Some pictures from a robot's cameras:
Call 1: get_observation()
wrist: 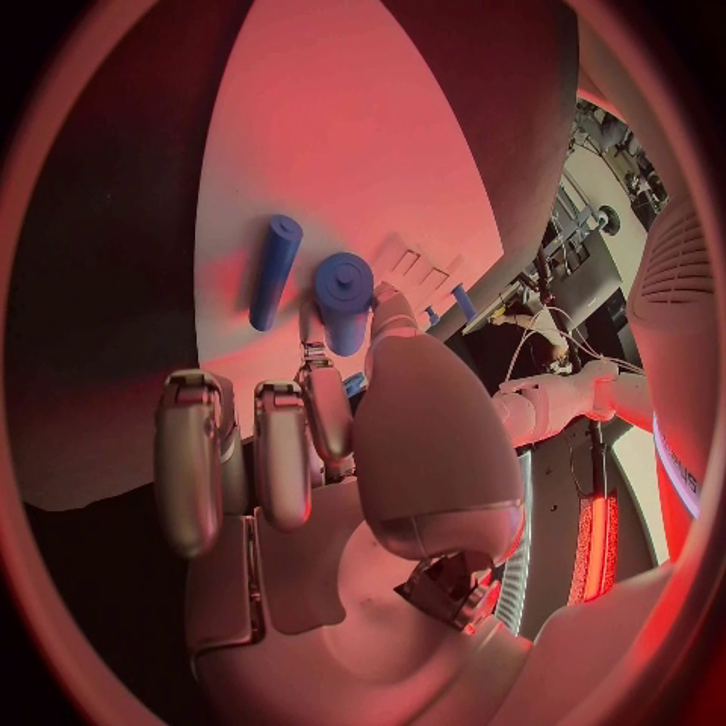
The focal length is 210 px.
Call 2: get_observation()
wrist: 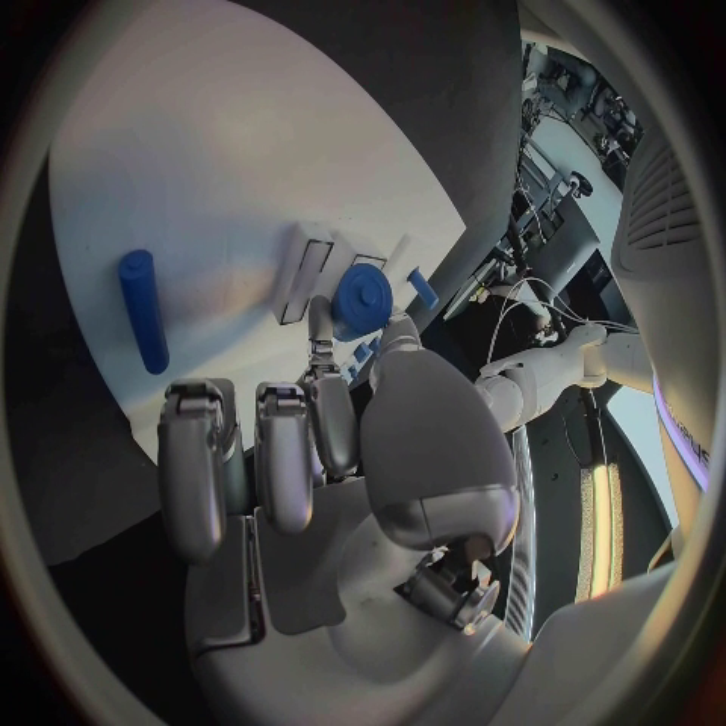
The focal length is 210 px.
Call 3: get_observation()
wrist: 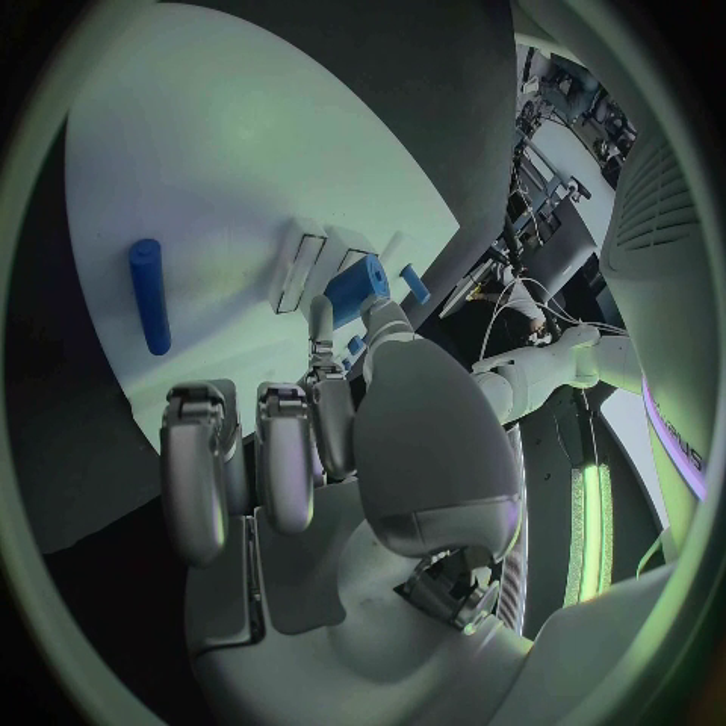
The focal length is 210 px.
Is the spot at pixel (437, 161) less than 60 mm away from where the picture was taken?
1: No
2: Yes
1: No

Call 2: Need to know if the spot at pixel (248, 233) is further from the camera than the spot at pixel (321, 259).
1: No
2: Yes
1: No

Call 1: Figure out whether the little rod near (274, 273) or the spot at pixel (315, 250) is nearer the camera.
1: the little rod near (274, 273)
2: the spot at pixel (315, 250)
1: the little rod near (274, 273)

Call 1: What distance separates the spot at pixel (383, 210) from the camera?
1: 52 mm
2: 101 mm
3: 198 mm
2: 101 mm

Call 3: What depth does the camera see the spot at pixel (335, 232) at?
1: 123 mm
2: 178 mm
1: 123 mm

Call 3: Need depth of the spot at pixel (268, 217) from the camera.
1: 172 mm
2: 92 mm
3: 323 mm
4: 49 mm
2: 92 mm

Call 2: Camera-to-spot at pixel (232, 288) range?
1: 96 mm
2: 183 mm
1: 96 mm

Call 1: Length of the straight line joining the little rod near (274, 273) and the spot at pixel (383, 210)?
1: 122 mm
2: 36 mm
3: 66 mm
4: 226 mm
3: 66 mm

